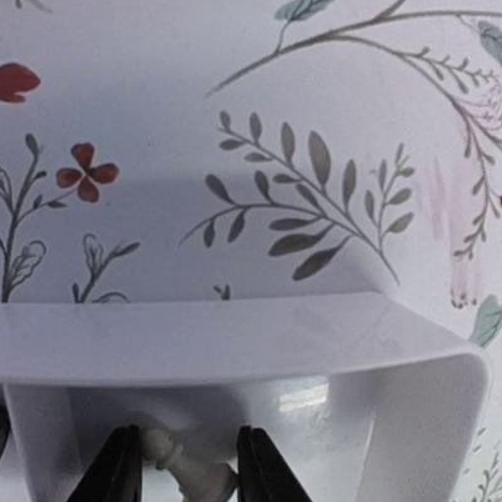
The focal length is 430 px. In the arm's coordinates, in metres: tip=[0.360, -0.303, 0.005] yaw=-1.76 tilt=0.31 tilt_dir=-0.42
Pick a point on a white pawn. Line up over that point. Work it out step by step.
White pawn: at (207, 485)
Where the gripper would land: (190, 445)
Offset right in the picture ≈ 0.004 m
Offset up in the picture ≈ -0.008 m
Picture right, in the arm's axes = (cos(yaw), sin(yaw)) = (cos(-1.76), sin(-1.76)) = (-0.188, -0.982)
Picture up, in the arm's axes = (-sin(yaw), cos(yaw)) = (0.982, -0.188)
Move = offset right · picture right + offset up · picture up = 0.004 · (-0.188, -0.982) + (-0.008) · (0.982, -0.188) = (-0.009, -0.002) m
Goal = tip + move = (0.360, -0.303) + (-0.009, -0.002) = (0.351, -0.305) m
Distance to move = √((-0.009)² + (-0.002)²) = 0.009 m
Lined up before the move (within 0.02 m)? 0.009 < 0.02, so yes
